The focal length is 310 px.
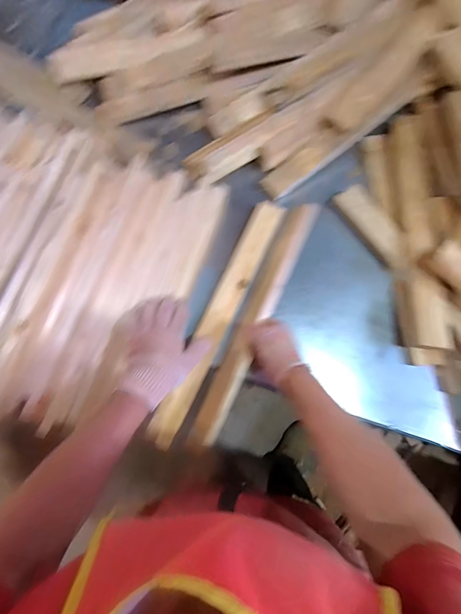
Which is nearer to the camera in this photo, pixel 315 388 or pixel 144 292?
pixel 315 388

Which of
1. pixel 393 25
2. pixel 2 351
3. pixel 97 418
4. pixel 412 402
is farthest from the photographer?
pixel 393 25

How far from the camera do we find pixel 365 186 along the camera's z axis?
0.643 metres

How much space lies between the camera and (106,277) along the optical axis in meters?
0.568

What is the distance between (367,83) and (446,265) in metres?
0.401

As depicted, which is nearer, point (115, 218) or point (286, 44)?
point (115, 218)

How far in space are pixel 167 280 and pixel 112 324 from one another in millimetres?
126

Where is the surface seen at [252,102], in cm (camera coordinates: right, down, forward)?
(4.7, -44.0, 65.7)

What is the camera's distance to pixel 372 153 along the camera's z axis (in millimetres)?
657

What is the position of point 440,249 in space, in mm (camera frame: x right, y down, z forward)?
(365, -100, 532)

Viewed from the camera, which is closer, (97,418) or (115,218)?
(97,418)

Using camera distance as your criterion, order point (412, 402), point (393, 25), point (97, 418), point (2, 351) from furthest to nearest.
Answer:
point (393, 25) → point (412, 402) → point (2, 351) → point (97, 418)

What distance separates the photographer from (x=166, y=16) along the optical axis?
698 mm

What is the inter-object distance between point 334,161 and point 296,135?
99mm

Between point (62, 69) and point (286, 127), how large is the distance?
494 millimetres

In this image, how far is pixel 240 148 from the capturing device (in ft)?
2.102

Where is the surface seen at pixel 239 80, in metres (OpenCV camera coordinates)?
(0.019, -0.498, 0.670)

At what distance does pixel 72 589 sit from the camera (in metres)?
0.209

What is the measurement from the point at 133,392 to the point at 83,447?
0.284 feet

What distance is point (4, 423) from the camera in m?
0.511

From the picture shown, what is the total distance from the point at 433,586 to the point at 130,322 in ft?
1.532

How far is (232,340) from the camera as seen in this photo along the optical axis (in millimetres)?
572

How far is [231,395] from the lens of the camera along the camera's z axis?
1.675 ft
